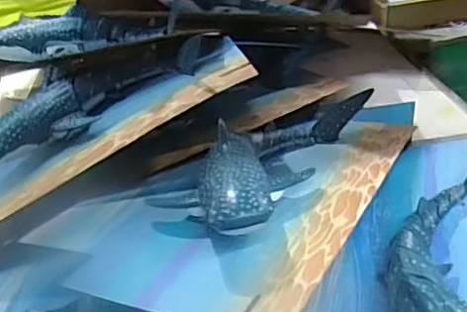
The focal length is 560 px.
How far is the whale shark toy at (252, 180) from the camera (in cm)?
51.5
